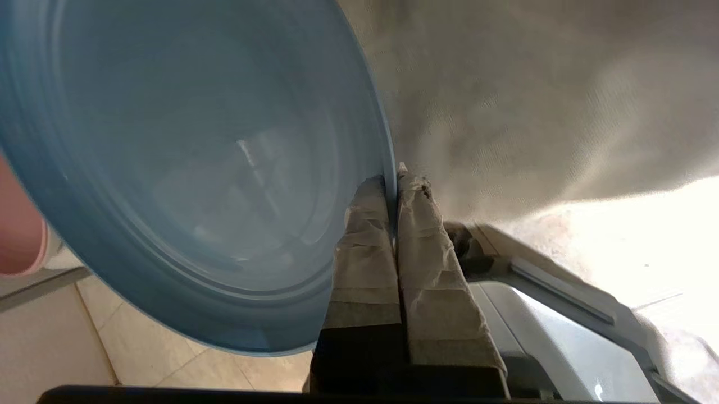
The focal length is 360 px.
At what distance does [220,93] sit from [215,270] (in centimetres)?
9.6

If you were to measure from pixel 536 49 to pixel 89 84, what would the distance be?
19.8 centimetres

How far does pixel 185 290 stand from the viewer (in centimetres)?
19.8

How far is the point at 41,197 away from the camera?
0.183 metres

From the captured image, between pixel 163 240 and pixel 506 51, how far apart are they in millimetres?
195

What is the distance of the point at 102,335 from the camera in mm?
1722

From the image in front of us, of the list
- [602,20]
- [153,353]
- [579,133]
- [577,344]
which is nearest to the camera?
[602,20]

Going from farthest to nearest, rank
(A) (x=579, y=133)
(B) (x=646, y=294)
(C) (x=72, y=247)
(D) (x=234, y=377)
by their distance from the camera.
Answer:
(D) (x=234, y=377), (B) (x=646, y=294), (C) (x=72, y=247), (A) (x=579, y=133)

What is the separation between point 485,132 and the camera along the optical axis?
0.145 metres

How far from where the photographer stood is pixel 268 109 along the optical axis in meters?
0.156

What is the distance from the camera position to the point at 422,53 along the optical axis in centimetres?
14.1

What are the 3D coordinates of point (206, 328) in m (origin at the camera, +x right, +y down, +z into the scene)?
(-0.082, 0.066, 0.188)

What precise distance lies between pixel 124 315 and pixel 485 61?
185.7 cm

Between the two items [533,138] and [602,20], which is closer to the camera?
[602,20]

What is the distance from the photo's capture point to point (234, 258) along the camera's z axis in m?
0.196

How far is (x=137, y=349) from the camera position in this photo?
158.9 centimetres

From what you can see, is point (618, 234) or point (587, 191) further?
point (618, 234)

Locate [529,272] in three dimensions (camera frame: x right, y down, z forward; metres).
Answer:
(0.202, 0.085, 0.436)

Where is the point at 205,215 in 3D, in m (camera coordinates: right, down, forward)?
(-0.086, 0.007, 0.196)

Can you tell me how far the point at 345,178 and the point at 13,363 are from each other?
2076mm

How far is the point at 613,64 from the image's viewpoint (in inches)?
4.16

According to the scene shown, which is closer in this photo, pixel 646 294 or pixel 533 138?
pixel 533 138

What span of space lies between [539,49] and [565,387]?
17.28 inches
